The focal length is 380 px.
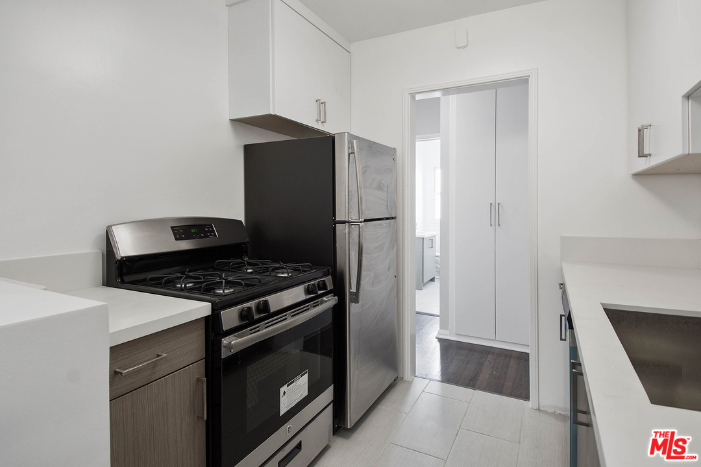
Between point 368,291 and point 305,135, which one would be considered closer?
point 368,291

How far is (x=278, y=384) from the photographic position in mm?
1511

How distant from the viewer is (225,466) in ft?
4.16

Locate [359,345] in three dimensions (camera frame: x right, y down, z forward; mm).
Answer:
(52, 618, 2105)

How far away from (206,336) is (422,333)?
2.74m

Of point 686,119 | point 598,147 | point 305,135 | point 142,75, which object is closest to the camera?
point 686,119

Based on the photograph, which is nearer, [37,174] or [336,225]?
[37,174]

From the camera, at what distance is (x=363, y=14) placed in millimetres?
2422

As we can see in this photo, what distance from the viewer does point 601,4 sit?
2.12 metres

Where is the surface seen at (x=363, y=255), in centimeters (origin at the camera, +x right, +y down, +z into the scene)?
(7, 12, 207)

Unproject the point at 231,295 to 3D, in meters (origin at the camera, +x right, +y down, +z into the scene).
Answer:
(-0.41, 0.21, 1.31)

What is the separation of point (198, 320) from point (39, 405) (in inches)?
26.6

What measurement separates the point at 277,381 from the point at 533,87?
216 cm

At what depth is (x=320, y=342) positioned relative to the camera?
5.95 feet

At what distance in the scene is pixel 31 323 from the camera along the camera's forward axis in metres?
0.55

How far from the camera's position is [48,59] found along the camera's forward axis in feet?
4.47

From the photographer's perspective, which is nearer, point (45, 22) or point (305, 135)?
point (45, 22)

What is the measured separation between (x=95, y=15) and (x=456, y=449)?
2509 millimetres

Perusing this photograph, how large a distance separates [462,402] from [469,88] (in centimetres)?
202

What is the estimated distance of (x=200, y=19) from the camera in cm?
194

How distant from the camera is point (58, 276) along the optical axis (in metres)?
1.37

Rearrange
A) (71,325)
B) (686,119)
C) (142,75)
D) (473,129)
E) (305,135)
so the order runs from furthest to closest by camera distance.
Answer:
(473,129)
(305,135)
(142,75)
(686,119)
(71,325)

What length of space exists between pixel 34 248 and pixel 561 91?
2655 mm
